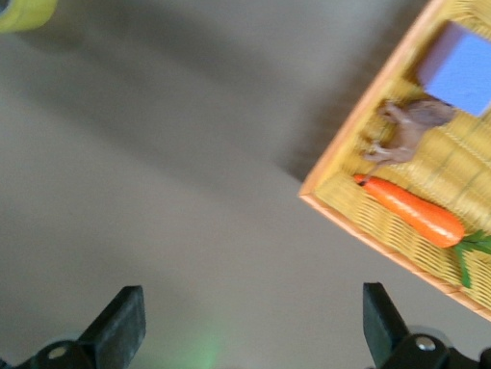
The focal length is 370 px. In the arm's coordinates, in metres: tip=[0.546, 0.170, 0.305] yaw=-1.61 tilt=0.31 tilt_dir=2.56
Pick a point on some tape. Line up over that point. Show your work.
Tape: at (28, 3)
Where the gripper would land: (308, 110)
Offset right in the picture ≈ -0.302 m
Offset up in the picture ≈ 0.123 m
Picture right, in the arm's axes = (cos(yaw), sin(yaw)) = (cos(-1.61), sin(-1.61)) = (-0.039, -0.999)
Picture up, in the arm's axes = (-sin(yaw), cos(yaw)) = (0.999, -0.039)
Move = offset right * picture right + offset up * picture up = -0.302 * (-0.039, -0.999) + 0.123 * (0.999, -0.039) = (0.135, 0.297) m
Goal = tip + move = (0.546, 0.170) + (0.135, 0.297) = (0.681, 0.467) m
Length of the move = sqrt(0.135^2 + 0.297^2) = 0.326 m
Already lined up (within 0.02 m)? 0.326 >= 0.02, so no
